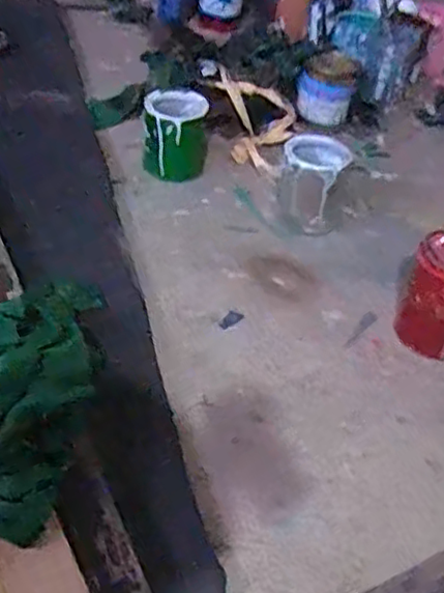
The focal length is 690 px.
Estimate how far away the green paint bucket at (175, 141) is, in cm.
125.4
